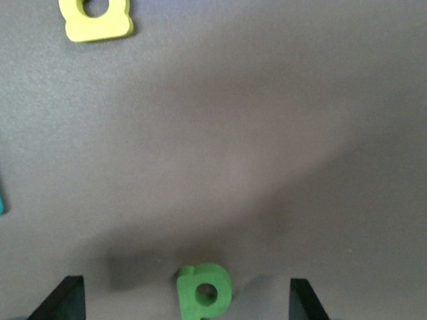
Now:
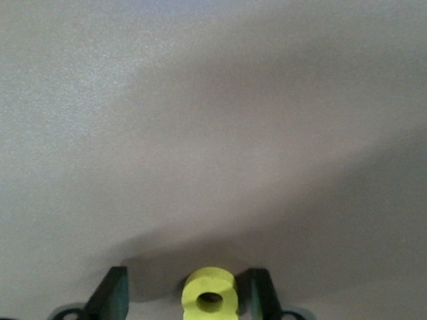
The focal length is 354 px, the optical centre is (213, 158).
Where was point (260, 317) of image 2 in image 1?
on the gripper
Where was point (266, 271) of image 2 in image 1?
on the gripper
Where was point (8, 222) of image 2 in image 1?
out of view
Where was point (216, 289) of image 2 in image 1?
out of view
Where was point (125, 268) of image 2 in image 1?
on the gripper
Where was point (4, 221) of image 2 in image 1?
out of view
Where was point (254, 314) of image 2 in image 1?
on the gripper
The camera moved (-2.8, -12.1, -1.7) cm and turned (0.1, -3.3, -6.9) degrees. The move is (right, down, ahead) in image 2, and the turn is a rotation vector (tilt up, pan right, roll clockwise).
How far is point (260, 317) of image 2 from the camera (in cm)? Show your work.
Same point in image 1: it moves with the camera, so can't triangulate
Estimated depth ≈ 12.3 cm
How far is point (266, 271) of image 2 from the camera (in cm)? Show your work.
Same point in image 1: it moves with the camera, so can't triangulate
Estimated depth ≈ 15.0 cm
